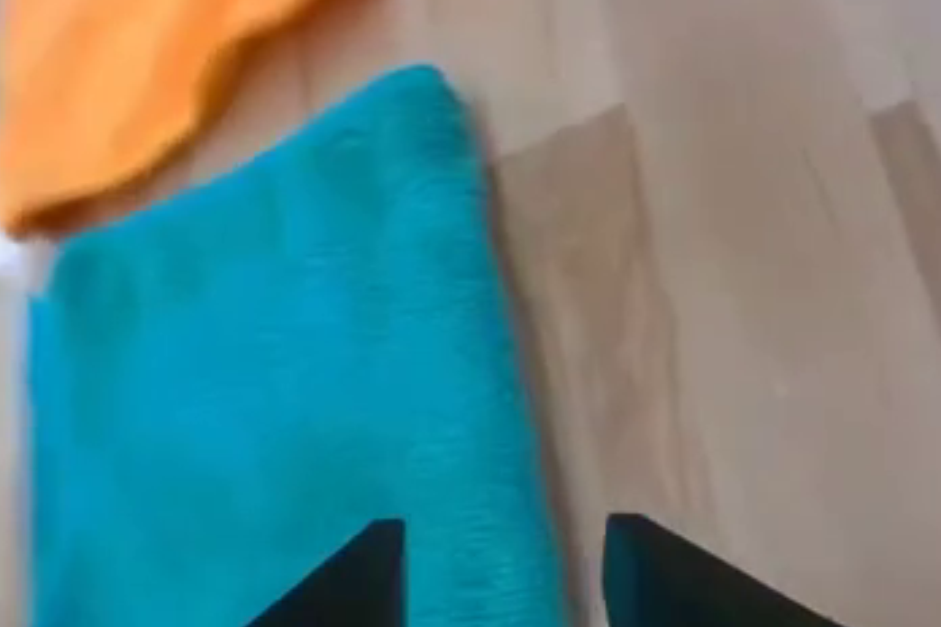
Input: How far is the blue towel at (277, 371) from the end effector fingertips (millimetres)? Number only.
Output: 120
